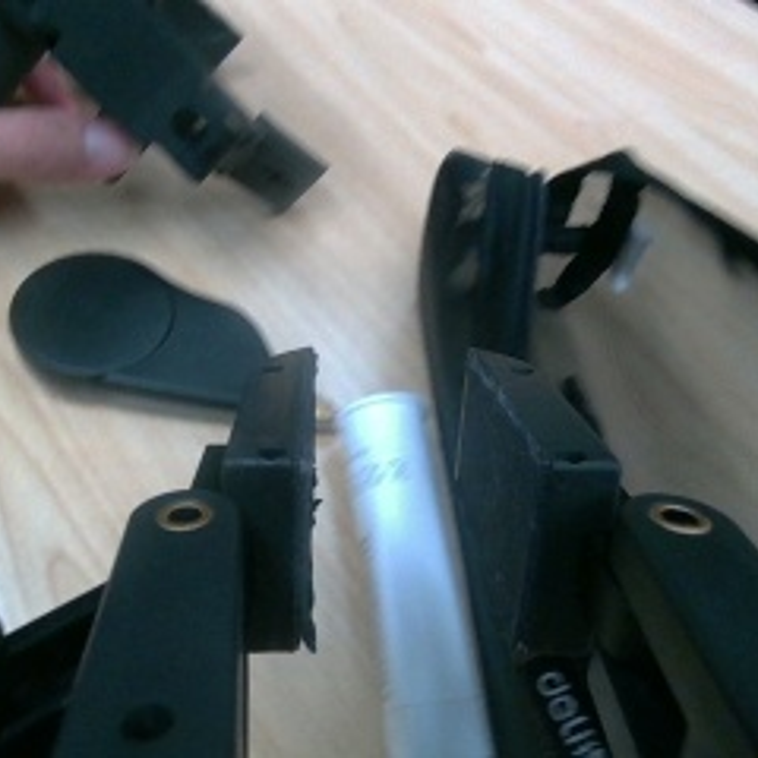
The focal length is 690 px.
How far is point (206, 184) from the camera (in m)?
0.264
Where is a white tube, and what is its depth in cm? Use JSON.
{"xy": [412, 538], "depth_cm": 16.7}
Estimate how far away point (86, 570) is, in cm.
17.6
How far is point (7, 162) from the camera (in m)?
0.201
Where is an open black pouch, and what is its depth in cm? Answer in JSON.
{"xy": [743, 364], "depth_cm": 24.3}
